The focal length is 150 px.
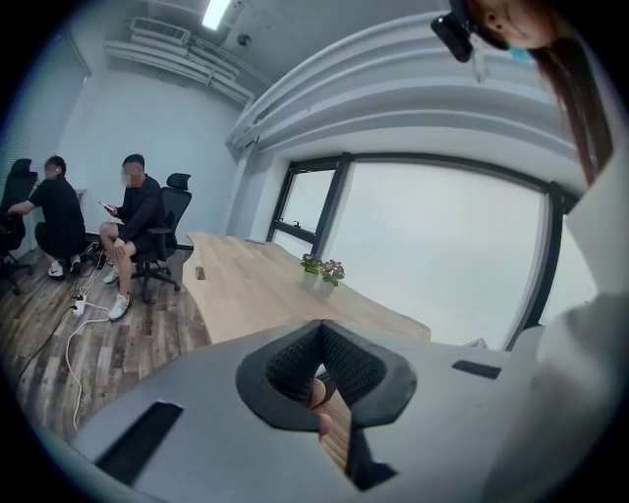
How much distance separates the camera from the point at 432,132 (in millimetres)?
603

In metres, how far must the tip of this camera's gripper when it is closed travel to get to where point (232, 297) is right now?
0.403

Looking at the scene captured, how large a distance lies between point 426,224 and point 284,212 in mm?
1598

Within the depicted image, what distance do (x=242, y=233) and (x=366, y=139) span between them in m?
1.837

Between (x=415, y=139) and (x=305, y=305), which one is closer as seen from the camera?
(x=305, y=305)

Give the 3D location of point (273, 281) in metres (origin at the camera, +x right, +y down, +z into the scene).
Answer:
(-0.184, 0.132, 0.603)

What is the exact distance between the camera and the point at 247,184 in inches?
82.05

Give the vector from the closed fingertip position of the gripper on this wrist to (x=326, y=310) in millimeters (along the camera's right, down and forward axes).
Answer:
(24, 162, 392)

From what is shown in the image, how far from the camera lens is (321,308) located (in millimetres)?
503

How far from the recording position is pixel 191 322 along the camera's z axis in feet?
3.049

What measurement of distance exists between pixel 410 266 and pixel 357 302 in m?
0.561

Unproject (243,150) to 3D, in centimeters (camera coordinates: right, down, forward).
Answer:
(-123.2, -165.0, 204.0)

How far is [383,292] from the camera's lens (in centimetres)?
104.0

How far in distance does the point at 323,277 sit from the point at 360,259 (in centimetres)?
67.4

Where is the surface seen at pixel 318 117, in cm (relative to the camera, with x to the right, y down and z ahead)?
(1.1, -122.7, 109.9)

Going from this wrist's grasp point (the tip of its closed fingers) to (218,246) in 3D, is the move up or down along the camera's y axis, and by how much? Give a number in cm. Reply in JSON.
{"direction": "up", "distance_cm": 7.8}

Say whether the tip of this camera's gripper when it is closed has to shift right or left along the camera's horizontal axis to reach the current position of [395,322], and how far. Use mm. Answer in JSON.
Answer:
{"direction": "right", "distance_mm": 313}

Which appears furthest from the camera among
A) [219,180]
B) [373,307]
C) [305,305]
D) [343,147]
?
[219,180]

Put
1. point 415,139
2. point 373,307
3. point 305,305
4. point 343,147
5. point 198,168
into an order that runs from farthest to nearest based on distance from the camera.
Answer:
point 198,168, point 343,147, point 415,139, point 373,307, point 305,305

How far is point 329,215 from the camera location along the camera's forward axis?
1.329 m

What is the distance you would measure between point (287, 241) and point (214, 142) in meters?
2.033

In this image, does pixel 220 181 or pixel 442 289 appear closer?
pixel 442 289

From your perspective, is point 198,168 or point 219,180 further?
point 219,180

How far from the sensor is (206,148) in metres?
1.722

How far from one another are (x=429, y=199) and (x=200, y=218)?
9.611 feet

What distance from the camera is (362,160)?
1212 millimetres

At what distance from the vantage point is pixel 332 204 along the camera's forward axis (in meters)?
1.312
